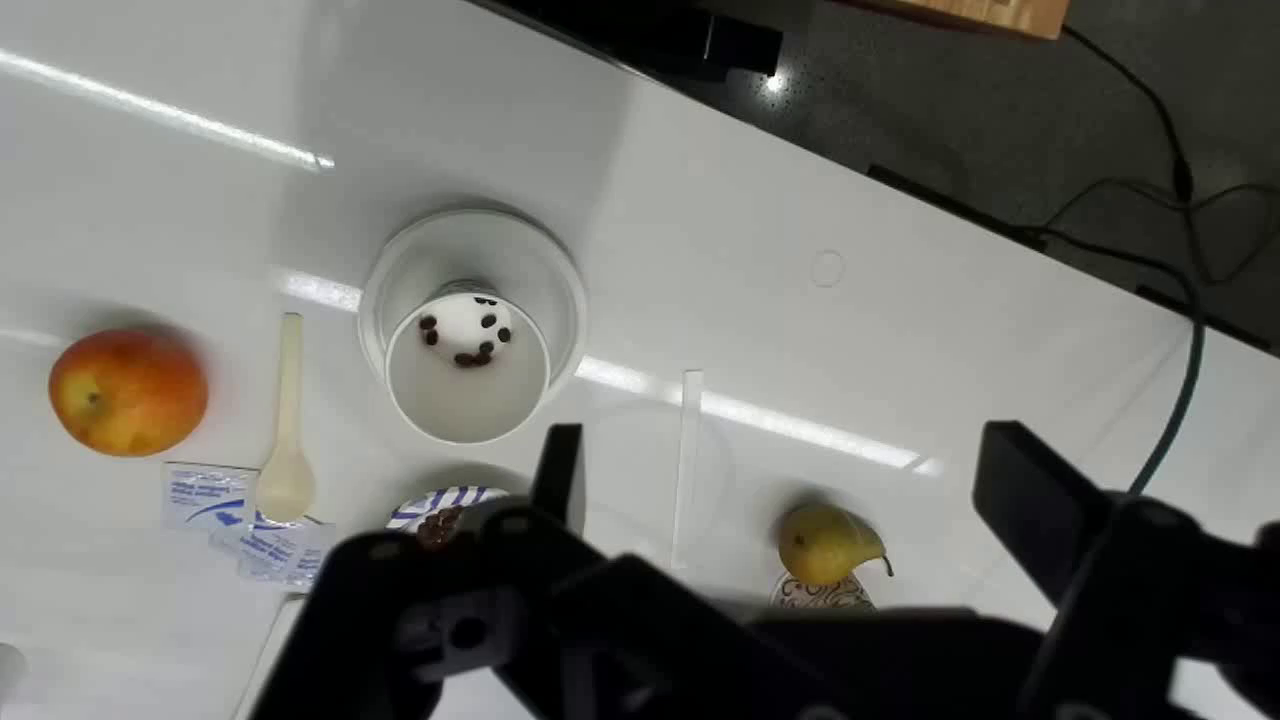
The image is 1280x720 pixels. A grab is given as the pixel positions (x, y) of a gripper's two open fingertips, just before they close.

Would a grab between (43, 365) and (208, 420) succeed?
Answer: Yes

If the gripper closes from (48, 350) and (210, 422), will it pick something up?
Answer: Yes

